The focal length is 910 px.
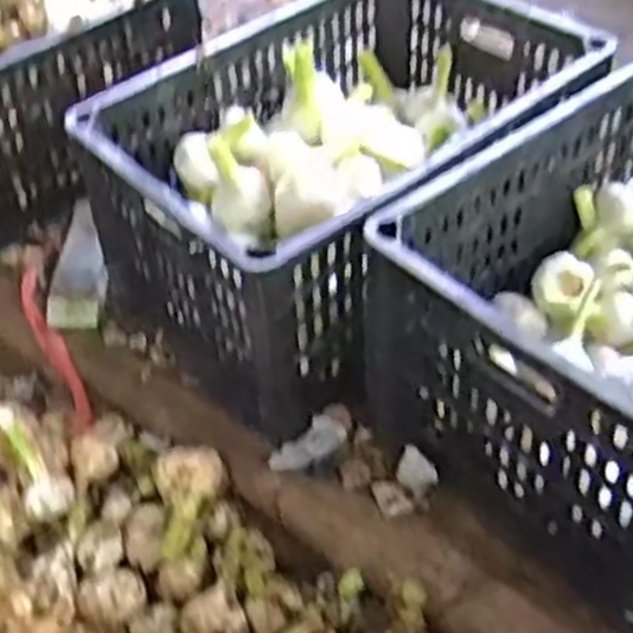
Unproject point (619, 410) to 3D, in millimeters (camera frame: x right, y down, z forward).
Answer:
(185, 58, 584)

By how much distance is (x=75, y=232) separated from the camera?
1108 millimetres

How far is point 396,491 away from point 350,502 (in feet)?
0.145

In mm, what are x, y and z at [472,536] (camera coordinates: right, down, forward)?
(134, 192, 813)

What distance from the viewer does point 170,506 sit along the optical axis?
85.2 cm

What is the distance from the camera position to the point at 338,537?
2.647 feet

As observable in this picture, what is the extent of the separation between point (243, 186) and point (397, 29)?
0.351 m

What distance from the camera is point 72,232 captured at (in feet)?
3.664

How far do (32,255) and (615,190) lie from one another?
0.667m

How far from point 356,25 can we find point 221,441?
0.541m

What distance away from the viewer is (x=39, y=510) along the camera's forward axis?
2.700 feet

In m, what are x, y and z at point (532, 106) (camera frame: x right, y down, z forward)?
(0.195, -0.191, 0.851)

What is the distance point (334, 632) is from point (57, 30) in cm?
72.3

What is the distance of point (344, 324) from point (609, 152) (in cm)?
32.1

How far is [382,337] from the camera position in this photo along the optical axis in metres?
0.797

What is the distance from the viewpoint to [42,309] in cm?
102.4

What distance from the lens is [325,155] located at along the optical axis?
0.887 m

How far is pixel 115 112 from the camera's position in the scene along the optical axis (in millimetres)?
891
